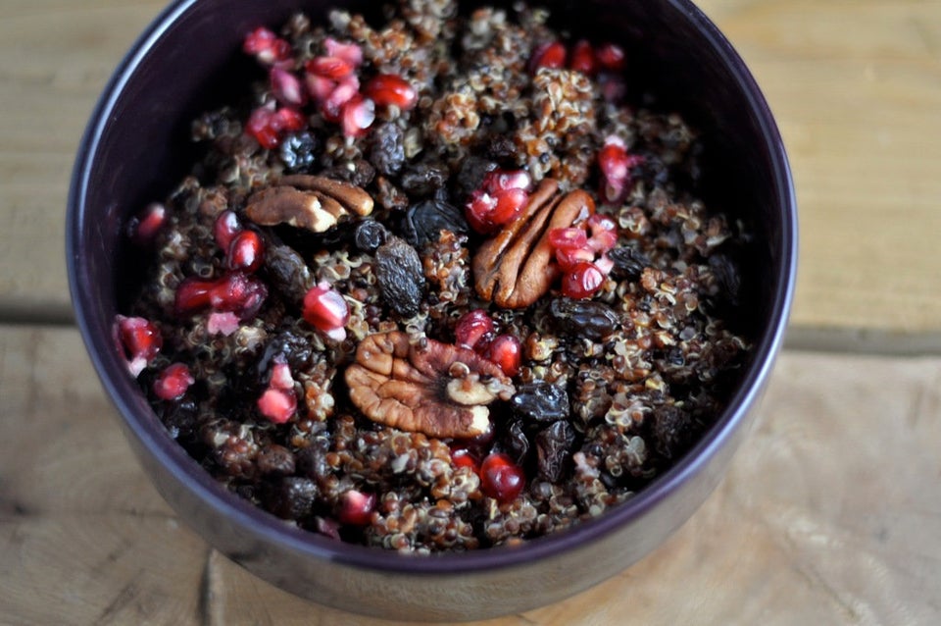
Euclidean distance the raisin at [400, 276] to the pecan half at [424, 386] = 19 mm
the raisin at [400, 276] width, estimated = 8 mm
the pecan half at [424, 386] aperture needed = 15 mm
